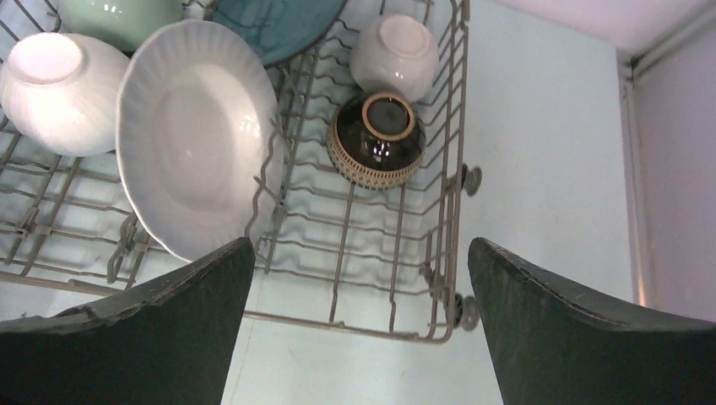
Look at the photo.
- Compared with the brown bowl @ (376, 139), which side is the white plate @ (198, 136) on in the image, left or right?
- Left.
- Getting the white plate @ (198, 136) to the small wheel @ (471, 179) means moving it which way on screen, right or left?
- Right.
